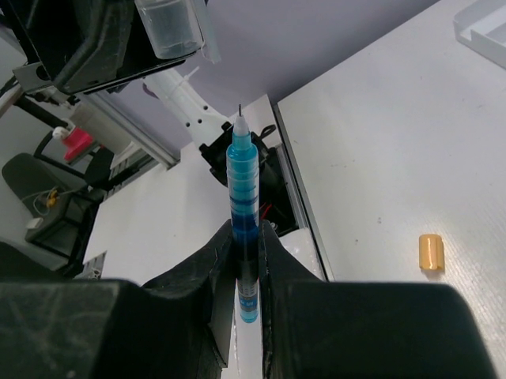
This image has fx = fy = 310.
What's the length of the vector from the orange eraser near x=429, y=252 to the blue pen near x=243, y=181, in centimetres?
31.8 cm
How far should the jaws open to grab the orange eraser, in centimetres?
2.5 cm
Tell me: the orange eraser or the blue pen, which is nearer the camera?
the blue pen
